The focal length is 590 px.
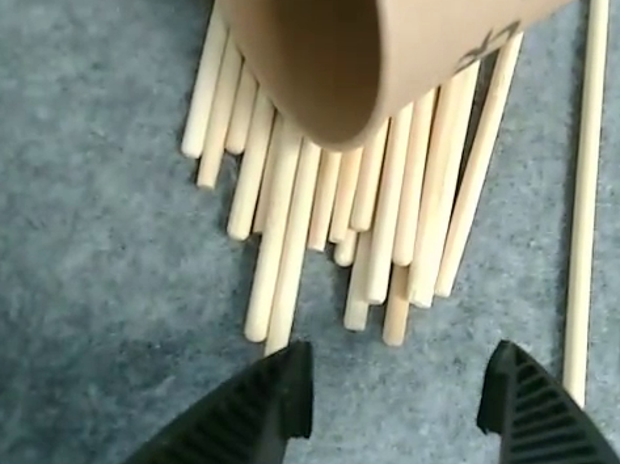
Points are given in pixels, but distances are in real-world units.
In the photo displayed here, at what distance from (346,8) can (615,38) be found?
9.7 cm

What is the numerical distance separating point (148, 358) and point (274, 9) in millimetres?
96

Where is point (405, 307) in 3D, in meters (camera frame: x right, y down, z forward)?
(0.025, 0.020, 0.155)

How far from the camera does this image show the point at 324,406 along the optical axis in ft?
0.492

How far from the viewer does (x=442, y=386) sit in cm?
15.5

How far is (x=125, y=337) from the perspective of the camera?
0.488 ft

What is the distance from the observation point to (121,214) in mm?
158

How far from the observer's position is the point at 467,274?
0.541ft

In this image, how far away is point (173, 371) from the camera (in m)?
0.148

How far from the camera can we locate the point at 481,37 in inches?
5.02

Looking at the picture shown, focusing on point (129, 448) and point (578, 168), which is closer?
point (129, 448)

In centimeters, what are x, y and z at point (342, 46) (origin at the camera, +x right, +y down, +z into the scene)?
(0.9, -5.0, 16.2)

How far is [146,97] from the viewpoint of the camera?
16.7 centimetres

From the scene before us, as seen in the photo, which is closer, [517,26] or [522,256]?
[517,26]

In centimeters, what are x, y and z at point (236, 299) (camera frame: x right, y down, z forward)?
(-1.9, 1.8, 15.5)

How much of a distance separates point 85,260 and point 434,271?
90 mm

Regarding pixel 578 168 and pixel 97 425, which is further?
pixel 578 168

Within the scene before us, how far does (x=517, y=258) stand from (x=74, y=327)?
0.395ft

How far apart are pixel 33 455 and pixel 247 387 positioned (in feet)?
0.205

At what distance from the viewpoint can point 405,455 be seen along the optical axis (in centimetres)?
14.9
